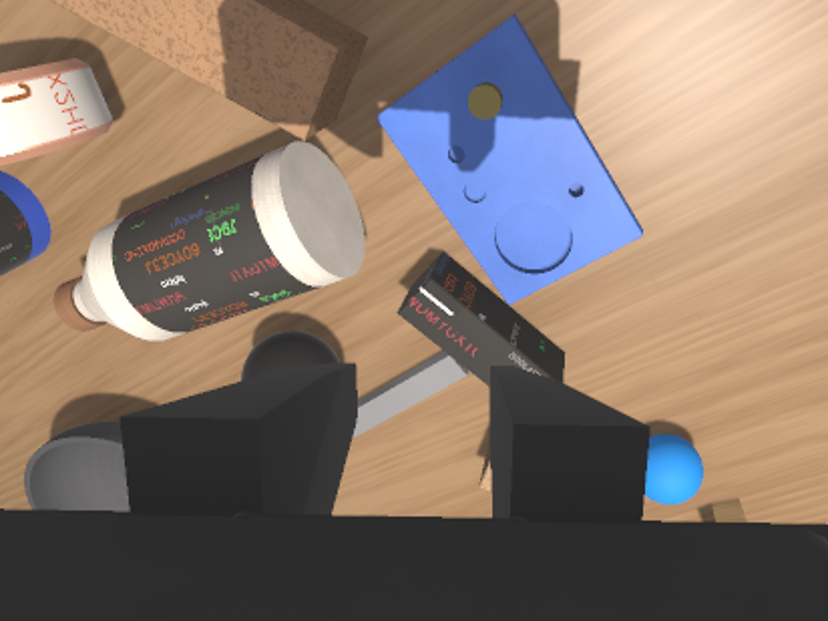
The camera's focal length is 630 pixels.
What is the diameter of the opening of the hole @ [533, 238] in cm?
4
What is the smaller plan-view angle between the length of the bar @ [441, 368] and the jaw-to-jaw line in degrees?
39
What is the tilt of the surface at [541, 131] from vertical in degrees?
90
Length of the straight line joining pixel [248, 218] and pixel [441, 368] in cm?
14
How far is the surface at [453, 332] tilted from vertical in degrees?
90
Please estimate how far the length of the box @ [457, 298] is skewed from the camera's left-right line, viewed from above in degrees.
37
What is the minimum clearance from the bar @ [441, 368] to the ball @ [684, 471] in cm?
11
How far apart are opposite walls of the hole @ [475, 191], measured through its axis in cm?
1
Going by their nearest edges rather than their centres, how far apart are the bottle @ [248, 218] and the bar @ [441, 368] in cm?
8
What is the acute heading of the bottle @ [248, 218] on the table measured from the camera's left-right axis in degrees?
26
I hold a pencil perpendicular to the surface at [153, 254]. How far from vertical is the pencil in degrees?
28
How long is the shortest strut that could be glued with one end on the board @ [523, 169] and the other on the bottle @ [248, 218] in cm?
3
